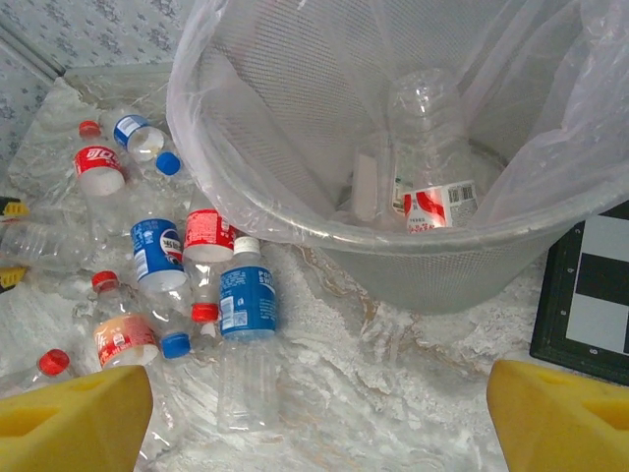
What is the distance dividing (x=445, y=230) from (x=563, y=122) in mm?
96

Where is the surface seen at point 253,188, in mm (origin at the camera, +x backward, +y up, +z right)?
(-178, 22, -29)

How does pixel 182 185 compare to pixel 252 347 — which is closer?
pixel 252 347

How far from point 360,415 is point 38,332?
47.1 cm

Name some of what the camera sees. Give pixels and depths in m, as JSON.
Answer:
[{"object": "bin", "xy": [423, 280], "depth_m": 0.229}, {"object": "red-labelled bottle", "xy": [432, 202], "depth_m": 0.354}]

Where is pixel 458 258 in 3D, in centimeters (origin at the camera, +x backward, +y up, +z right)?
(-18.1, -1.0, 6.7)

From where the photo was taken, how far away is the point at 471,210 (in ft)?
1.159

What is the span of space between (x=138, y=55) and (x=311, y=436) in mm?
712

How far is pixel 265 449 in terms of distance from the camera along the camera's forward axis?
401 millimetres

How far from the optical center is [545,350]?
336 millimetres

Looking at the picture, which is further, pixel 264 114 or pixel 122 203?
pixel 122 203

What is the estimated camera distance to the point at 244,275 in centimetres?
41.4

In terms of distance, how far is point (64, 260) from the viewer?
22.90 inches

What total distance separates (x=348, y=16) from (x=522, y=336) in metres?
0.328

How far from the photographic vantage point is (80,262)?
0.571m

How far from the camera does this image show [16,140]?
76.7 centimetres

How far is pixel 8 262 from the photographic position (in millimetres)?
613

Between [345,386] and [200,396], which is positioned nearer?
[345,386]
